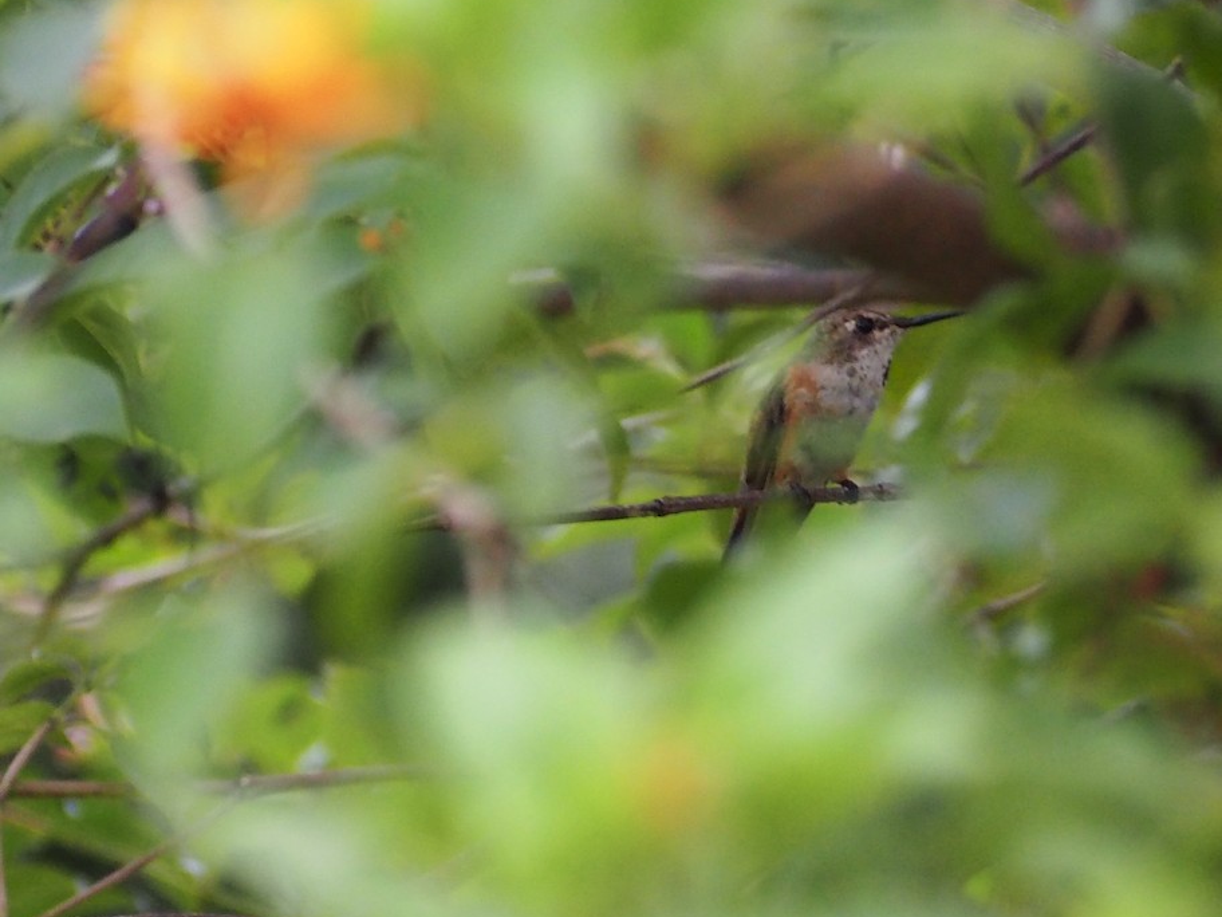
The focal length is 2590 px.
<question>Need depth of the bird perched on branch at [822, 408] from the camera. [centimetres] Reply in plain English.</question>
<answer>In this image, the depth of the bird perched on branch at [822, 408] is roughly 70.1 cm.</answer>
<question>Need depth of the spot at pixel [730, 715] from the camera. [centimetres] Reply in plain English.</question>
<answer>In this image, the depth of the spot at pixel [730, 715] is roughly 27.1 cm.</answer>
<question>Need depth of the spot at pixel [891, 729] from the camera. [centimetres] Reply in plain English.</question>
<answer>In this image, the depth of the spot at pixel [891, 729] is roughly 27.1 cm.</answer>
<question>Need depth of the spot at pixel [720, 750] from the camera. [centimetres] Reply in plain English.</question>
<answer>In this image, the depth of the spot at pixel [720, 750] is roughly 27.1 cm.</answer>
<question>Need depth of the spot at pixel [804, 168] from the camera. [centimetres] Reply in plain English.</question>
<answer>In this image, the depth of the spot at pixel [804, 168] is roughly 29.4 cm.</answer>
